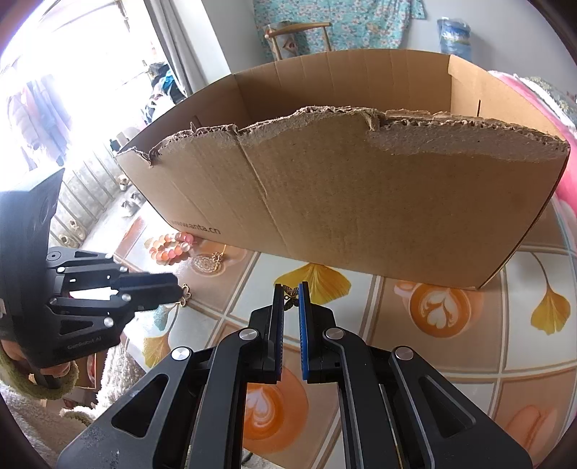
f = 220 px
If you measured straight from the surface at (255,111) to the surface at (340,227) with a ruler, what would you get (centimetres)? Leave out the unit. 27.1
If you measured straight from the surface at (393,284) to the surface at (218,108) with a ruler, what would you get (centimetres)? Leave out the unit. 28.7
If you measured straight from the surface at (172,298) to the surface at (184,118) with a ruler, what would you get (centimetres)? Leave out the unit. 19.7
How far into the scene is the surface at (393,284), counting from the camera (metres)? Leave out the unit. 0.132
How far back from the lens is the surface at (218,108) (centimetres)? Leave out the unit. 25.0
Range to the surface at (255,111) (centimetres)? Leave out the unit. 29.5
